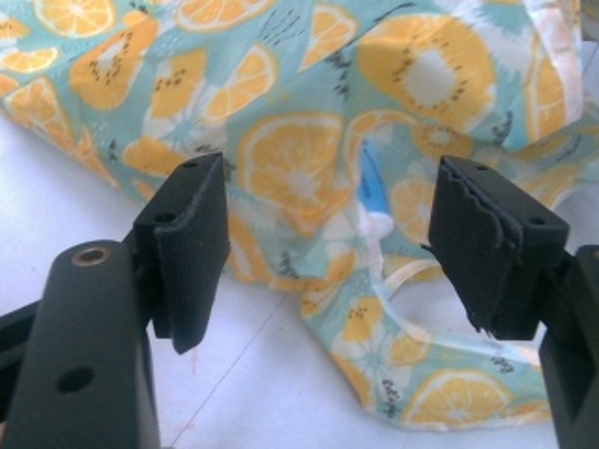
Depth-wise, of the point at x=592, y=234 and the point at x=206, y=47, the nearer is the point at x=206, y=47.
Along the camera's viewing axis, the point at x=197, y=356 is 19.8 cm out.
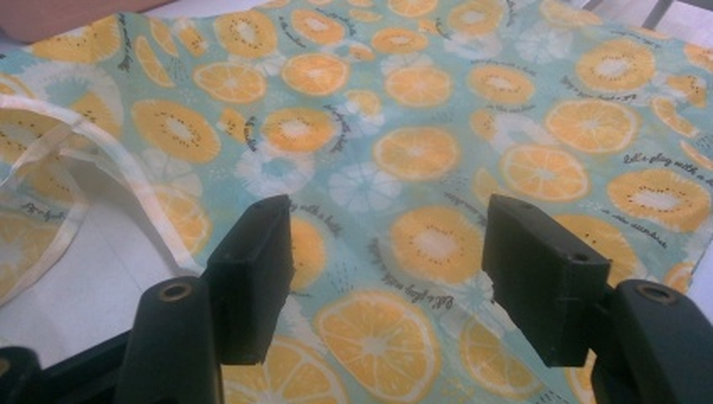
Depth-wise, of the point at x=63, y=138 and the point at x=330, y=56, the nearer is the point at x=63, y=138.
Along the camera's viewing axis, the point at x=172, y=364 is 5.2 cm out.
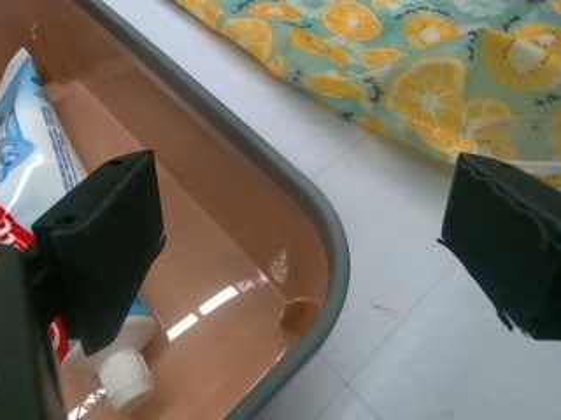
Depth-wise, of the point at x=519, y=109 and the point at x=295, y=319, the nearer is the point at x=295, y=319.
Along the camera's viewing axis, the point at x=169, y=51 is 28.0 cm out.
